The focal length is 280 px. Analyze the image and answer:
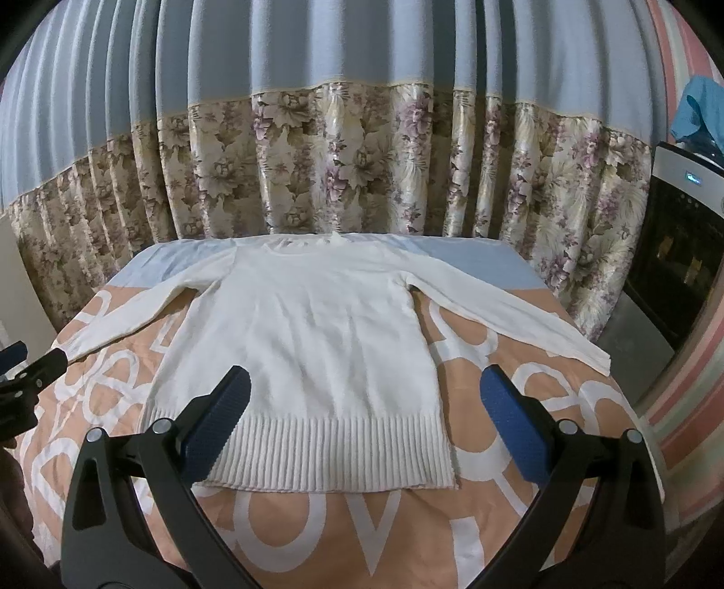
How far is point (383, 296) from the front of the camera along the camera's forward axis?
0.461 metres

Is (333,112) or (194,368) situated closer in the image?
(194,368)

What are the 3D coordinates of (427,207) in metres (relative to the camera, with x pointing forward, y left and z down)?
(0.809, -0.198, -0.247)

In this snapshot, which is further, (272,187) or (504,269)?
(272,187)

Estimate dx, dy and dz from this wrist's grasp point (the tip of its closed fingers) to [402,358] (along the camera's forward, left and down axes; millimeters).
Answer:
(215, -49, 51)

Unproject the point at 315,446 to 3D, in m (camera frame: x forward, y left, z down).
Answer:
(0.245, 0.047, 0.157)

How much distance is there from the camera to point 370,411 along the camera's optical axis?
28.2 cm

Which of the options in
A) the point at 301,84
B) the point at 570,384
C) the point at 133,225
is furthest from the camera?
the point at 133,225

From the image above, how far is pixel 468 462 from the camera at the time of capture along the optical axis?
22.5 centimetres

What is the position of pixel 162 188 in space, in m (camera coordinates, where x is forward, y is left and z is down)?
(0.762, 0.710, -0.358)

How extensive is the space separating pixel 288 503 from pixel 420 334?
0.876ft

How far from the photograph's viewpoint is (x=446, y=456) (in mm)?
231

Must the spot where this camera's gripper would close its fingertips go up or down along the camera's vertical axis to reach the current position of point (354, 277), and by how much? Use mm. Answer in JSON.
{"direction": "up", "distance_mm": 57}

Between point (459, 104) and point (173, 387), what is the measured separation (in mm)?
868

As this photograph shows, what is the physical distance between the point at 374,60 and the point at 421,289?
25.93 inches

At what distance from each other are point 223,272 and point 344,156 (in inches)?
17.25

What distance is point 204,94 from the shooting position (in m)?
0.585

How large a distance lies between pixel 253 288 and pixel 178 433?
1.480 feet

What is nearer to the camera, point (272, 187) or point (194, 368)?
point (194, 368)

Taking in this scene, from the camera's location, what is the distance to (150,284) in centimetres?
49.9

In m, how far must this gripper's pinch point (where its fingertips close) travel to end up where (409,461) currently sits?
0.171

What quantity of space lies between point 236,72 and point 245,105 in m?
0.123

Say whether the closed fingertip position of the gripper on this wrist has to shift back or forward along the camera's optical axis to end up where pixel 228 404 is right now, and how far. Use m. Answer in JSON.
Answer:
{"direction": "back", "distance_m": 0.047}

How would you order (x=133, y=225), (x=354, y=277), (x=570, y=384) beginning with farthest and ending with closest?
1. (x=133, y=225)
2. (x=354, y=277)
3. (x=570, y=384)

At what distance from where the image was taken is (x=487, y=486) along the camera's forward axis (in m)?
0.200

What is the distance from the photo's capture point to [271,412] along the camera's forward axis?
0.278 m

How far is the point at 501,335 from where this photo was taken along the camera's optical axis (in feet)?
1.257
